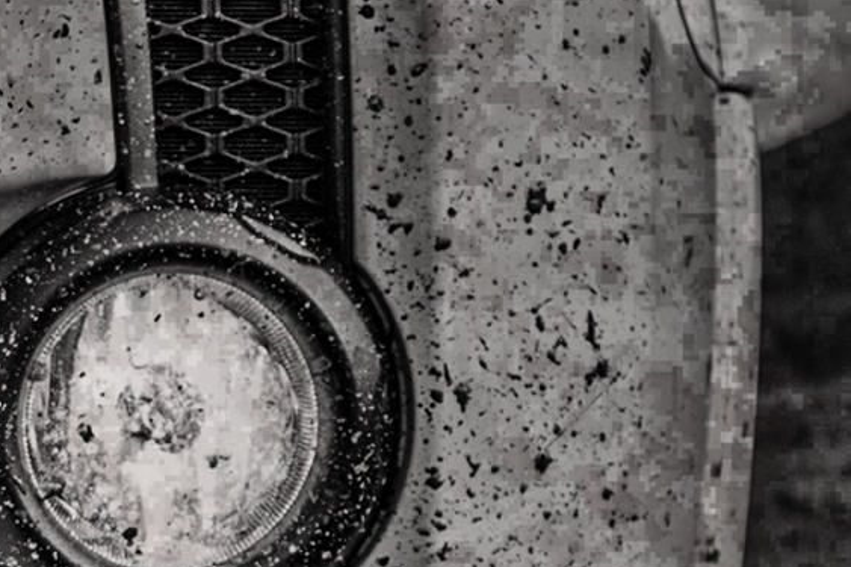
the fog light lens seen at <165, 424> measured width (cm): 9.3
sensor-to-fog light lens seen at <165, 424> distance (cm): 67.0
